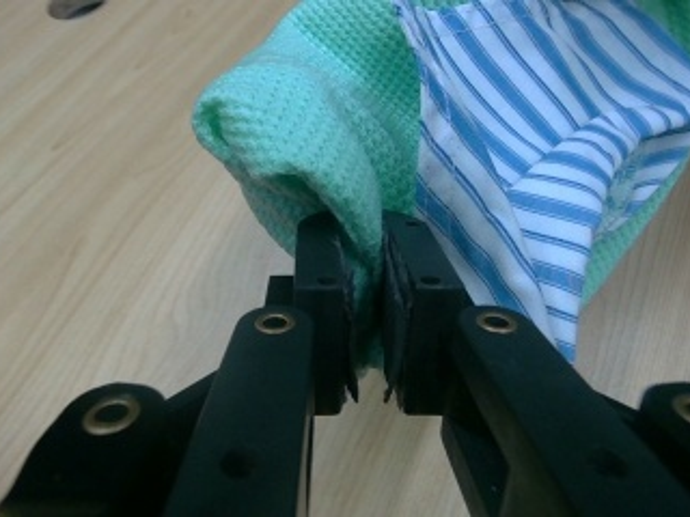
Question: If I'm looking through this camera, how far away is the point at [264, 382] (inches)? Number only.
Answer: 2.4

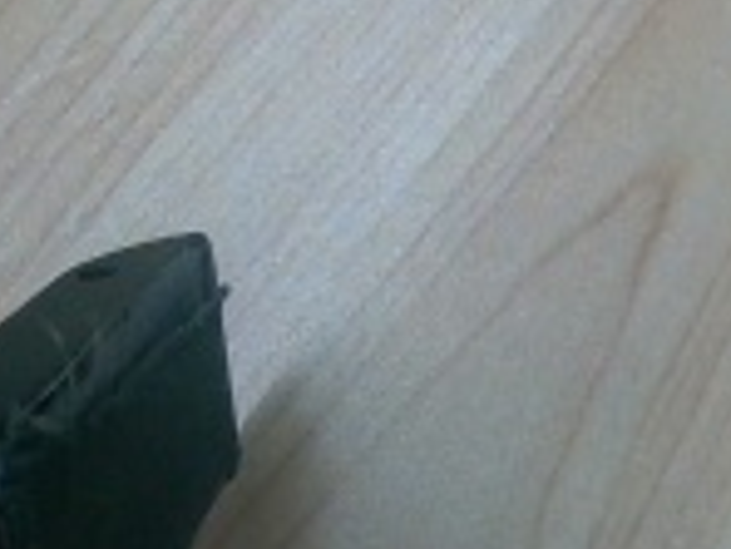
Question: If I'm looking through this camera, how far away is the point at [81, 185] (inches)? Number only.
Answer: 4.7

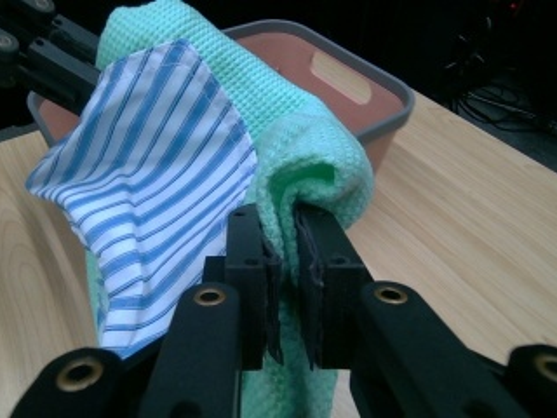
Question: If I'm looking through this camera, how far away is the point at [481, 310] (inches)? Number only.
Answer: 11.4

